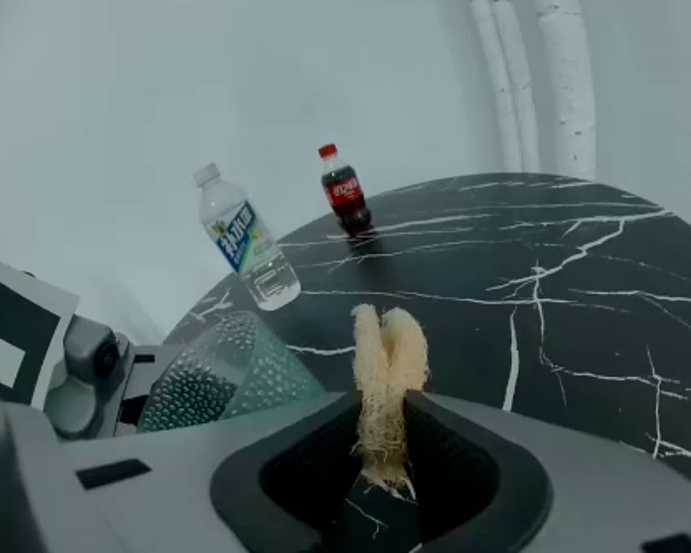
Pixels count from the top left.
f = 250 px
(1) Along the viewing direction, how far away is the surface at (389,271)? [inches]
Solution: 12.0in
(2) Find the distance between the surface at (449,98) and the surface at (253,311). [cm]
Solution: 85.6cm
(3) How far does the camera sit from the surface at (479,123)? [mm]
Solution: 716mm
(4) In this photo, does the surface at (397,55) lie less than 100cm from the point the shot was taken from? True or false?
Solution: True
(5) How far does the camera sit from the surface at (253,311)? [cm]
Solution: 36.5cm
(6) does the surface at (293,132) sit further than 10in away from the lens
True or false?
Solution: True
